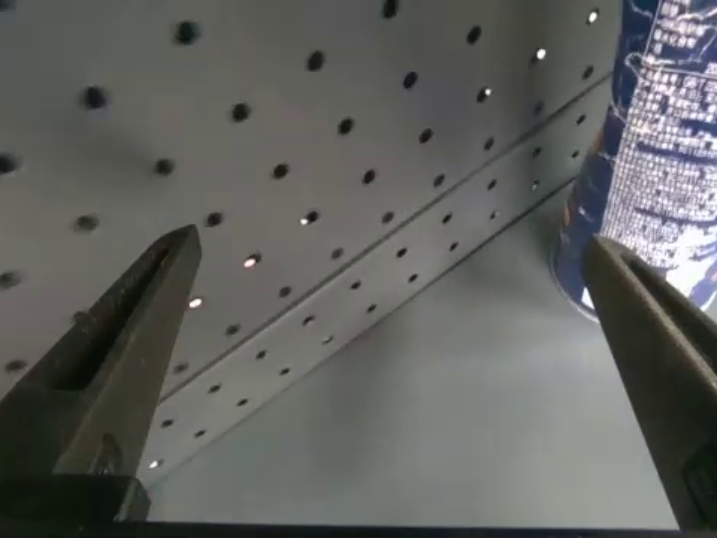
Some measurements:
**Question:** Which is at a greater distance from the camera, the spot at pixel x=290, y=250 or the spot at pixel x=200, y=456?
**Answer:** The spot at pixel x=200, y=456

**Question:** What distance separates the spot at pixel x=526, y=369 from the camera? (Unit: centimeters)
**Answer:** 21.8 cm

**Question:** In terms of distance from the camera, does the spot at pixel x=238, y=317 exceed the spot at pixel x=73, y=76? Answer yes or no.
**Answer:** Yes

**Question:** If you measured from the camera, how much farther would the spot at pixel x=402, y=166 be than the spot at pixel x=0, y=218? (Unit: centimeters)
**Answer:** 6.5 cm

